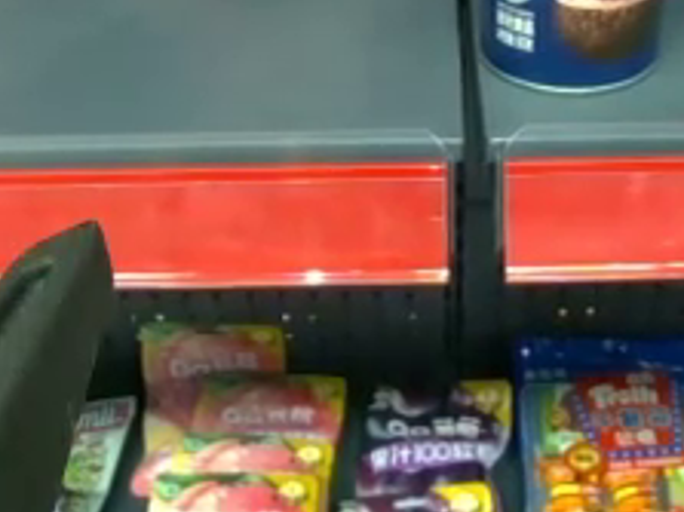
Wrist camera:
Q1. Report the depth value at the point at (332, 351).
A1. It's 798 mm away.

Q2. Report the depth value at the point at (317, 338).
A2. It's 793 mm away.

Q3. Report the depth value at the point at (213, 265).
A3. It's 334 mm away.

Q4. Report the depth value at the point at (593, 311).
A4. It's 759 mm away.

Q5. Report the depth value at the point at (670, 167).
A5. It's 310 mm away.

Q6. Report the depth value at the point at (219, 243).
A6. It's 332 mm away.

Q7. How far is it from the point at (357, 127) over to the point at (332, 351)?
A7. Straight line: 482 mm.

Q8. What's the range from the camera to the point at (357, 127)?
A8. It's 331 mm away.

